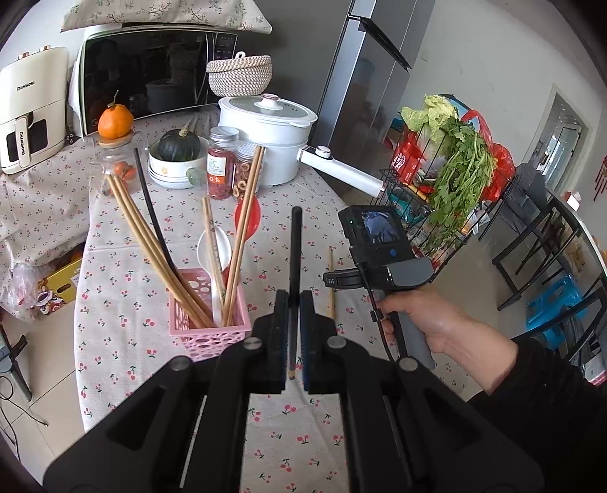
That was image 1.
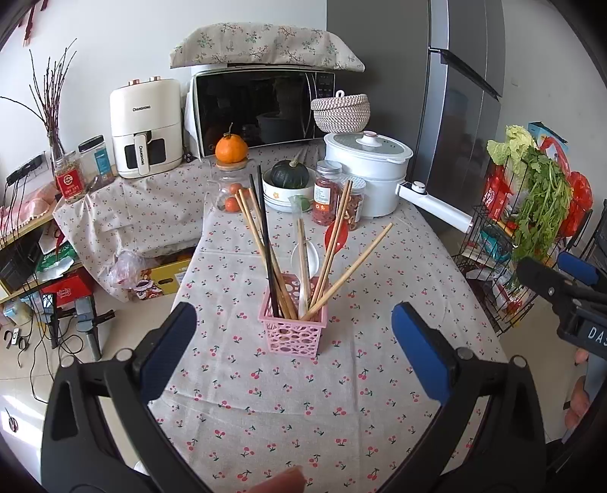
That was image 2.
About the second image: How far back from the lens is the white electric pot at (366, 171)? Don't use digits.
Forty-nine centimetres.
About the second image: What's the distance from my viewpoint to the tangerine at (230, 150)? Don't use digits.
Fifty-one centimetres.
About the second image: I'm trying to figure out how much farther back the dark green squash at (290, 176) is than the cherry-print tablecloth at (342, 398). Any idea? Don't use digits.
Thirty-one centimetres.
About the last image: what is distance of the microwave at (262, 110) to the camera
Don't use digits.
Sixty-one centimetres.
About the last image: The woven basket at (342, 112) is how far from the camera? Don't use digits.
Fifty-three centimetres.
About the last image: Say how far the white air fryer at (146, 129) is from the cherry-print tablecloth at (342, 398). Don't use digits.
Seventy-five centimetres.
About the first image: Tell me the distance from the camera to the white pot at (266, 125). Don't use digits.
Forty-two centimetres.
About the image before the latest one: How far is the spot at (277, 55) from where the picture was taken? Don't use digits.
Sixty-three centimetres.
